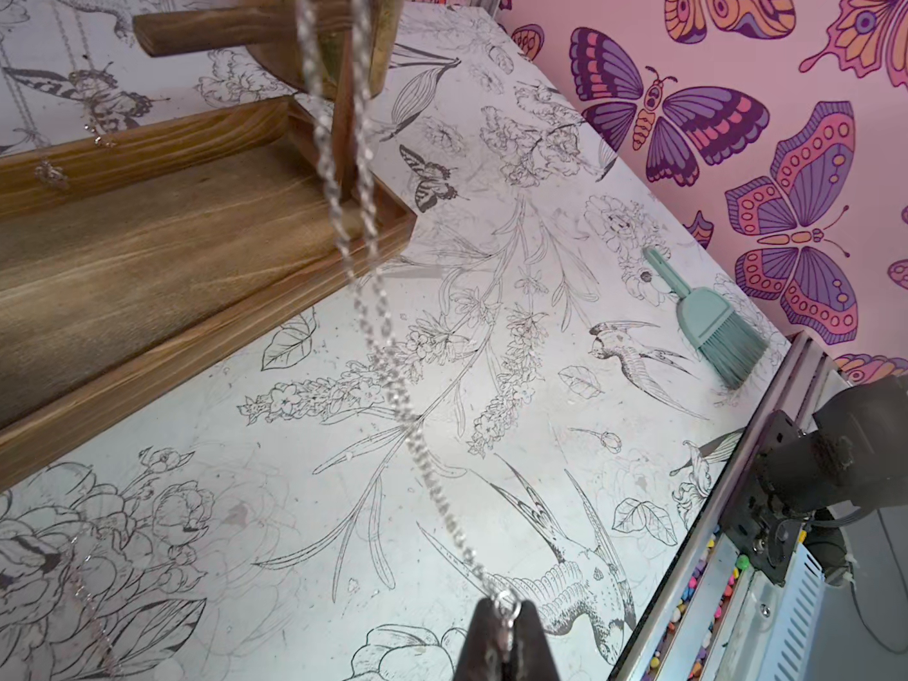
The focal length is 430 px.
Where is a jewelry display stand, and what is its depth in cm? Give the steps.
Position in the image: (84, 294)
Endpoints: (81, 140), (139, 408)
Span in the image = sqrt((139 - 81)**2 + (408 - 140)**2) = 274 px
Physical span ~ 17.0 cm
Depth = focal length * physical span / span in the image = 430 * 17.0 / 274 = 26.7 cm
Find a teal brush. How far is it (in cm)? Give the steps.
Position in the image: (715, 328)
Endpoints: (642, 250), (751, 369)
Span in the image = sqrt((751 - 642)**2 + (369 - 250)**2) = 161 px
Physical span ~ 19.4 cm
Depth = focal length * physical span / span in the image = 430 * 19.4 / 161 = 51.8 cm
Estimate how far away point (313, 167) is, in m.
0.394
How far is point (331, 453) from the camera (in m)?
0.286
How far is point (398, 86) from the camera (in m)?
0.515
